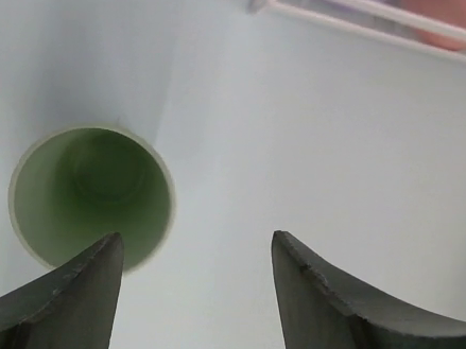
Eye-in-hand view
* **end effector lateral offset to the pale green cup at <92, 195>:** 3 inches left
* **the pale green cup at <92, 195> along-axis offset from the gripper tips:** 5 inches
